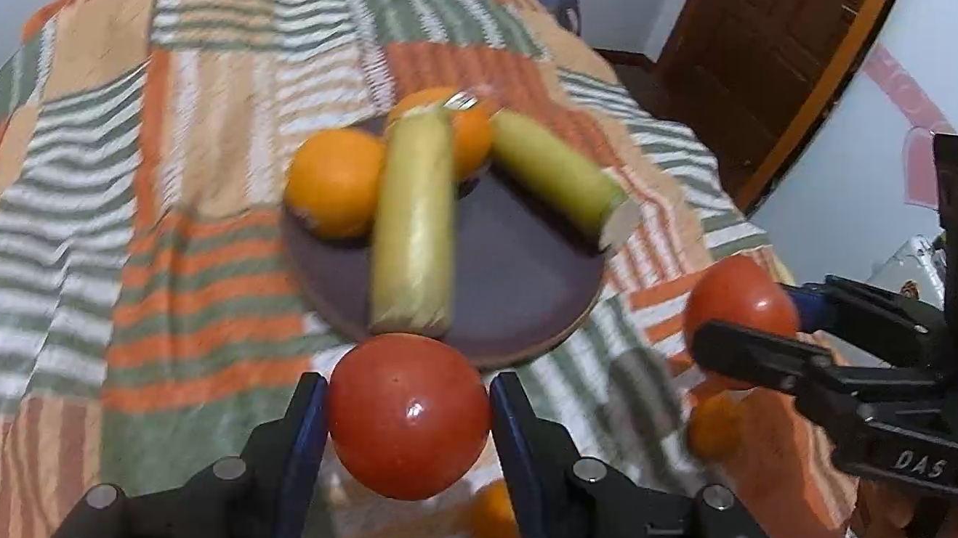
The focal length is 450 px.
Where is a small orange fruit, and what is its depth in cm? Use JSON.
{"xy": [331, 181], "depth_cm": 21.8}
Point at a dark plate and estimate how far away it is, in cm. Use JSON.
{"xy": [529, 279], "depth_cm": 24.4}
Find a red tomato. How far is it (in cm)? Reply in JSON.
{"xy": [408, 406], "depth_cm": 10.1}
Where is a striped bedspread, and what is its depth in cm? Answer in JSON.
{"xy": [69, 302], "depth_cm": 18.6}
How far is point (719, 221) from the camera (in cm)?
30.8
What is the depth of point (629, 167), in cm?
32.4
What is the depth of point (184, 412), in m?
0.181
